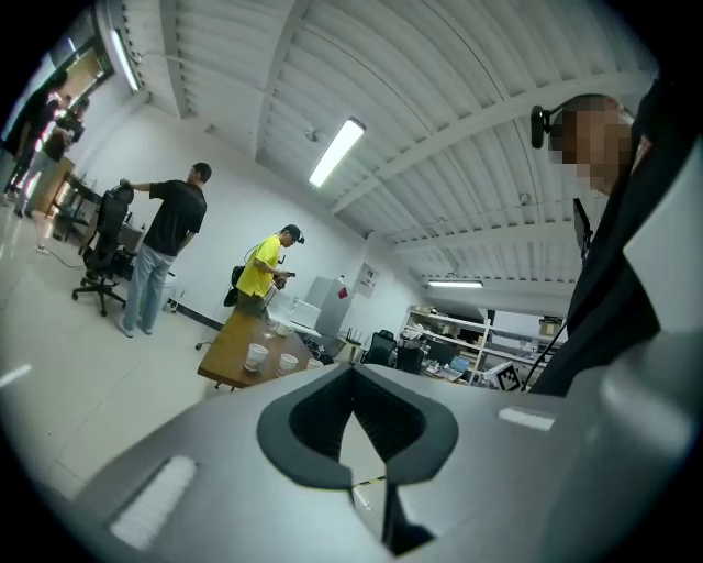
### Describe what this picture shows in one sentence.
A fisheye view past a dark two-fingered gripper shows several people standing in a bright room, with white cups on a brown wooden table, office chairs and shelves in the background.

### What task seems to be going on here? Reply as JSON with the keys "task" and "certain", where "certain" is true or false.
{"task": "unclear; the gripper is open and holds nothing while people stand around the room", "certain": false}

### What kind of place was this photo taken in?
It is an indoor workshop or lab-like room with white walls and a ribbed white ceiling.

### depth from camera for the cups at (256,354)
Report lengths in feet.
1.7 ft, roughly.

